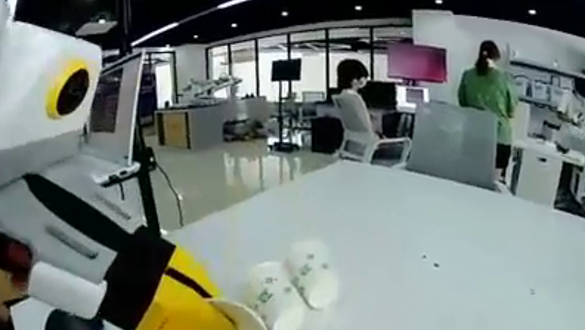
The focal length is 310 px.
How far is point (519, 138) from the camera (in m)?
2.073
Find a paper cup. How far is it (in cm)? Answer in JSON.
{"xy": [315, 278], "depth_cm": 41.2}
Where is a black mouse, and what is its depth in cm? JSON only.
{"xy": [65, 329], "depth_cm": 34.6}
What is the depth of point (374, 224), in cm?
67.3
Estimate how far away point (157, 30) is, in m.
4.882
